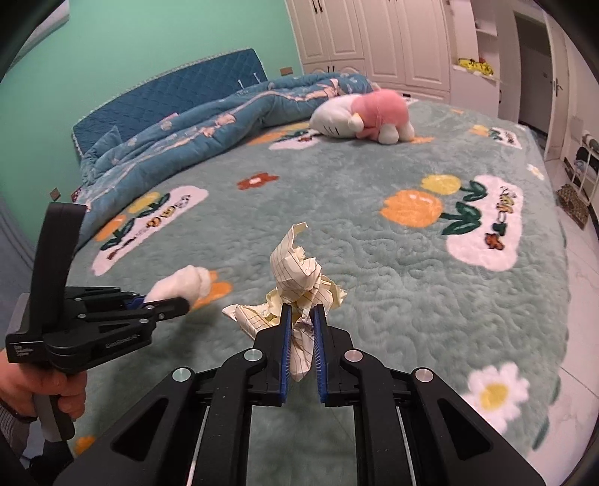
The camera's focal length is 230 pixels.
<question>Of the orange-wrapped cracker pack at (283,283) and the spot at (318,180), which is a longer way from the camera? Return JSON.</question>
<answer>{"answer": null}</answer>
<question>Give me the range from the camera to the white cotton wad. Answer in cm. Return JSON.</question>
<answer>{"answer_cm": 19.8}</answer>
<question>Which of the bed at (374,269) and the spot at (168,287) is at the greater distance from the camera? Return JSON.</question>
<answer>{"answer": "bed at (374,269)"}</answer>
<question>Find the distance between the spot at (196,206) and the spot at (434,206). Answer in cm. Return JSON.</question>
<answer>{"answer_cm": 43.1}</answer>
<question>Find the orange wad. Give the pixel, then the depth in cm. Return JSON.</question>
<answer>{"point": null, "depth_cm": null}</answer>
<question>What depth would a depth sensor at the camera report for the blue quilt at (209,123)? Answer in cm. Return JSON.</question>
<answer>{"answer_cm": 73.2}</answer>
